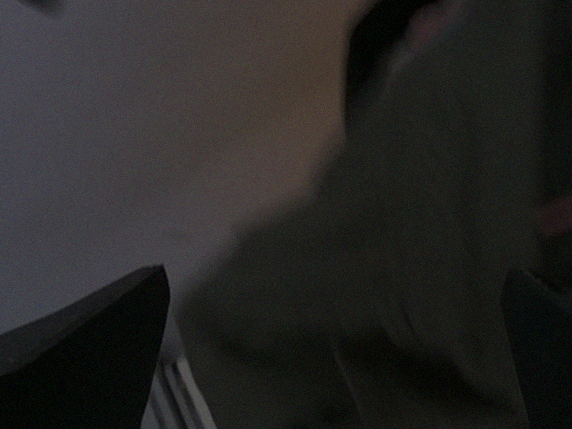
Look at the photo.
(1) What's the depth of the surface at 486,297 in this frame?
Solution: Approximately 19.9 centimeters.
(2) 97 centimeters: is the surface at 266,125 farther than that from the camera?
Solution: No.
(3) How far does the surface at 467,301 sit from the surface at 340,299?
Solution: approx 4.7 centimeters
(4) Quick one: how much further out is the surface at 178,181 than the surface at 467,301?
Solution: 48.5 centimeters farther.
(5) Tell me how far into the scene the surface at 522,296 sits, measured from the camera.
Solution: 13.1 centimeters.
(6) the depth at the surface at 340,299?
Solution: The camera is 22.2 centimeters from the surface at 340,299.
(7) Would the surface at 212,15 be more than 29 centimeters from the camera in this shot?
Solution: Yes.
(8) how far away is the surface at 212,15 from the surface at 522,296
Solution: 53.7 centimeters
